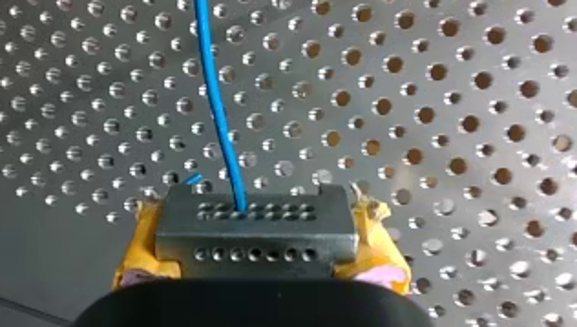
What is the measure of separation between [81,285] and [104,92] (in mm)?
113

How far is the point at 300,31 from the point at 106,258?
16.5 centimetres

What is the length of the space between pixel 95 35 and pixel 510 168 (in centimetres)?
22.3

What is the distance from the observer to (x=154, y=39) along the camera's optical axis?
294mm

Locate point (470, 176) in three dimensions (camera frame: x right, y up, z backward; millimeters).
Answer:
(85, -6, -264)

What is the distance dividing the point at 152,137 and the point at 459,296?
0.585 feet

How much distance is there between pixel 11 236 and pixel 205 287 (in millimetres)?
280

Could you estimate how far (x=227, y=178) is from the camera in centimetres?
29.1

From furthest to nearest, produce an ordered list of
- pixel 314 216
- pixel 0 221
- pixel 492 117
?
pixel 0 221, pixel 492 117, pixel 314 216

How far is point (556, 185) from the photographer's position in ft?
0.85

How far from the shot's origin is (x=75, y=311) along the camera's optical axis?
0.31 metres

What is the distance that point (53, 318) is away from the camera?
0.32 meters

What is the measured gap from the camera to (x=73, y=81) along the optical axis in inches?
12.04

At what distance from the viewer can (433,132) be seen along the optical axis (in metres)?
0.27

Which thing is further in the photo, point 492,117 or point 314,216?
point 492,117

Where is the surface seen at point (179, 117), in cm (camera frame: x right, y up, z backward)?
(-5.8, 2.4, -29.3)

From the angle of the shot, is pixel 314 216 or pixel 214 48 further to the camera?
pixel 214 48

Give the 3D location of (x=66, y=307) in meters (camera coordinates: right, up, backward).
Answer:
(-0.131, -0.085, -0.315)

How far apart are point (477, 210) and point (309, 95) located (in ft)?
0.32

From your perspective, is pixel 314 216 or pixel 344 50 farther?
pixel 344 50

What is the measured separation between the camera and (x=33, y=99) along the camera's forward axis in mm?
312

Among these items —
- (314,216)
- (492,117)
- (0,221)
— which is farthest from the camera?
(0,221)

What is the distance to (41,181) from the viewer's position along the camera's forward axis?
1.029ft
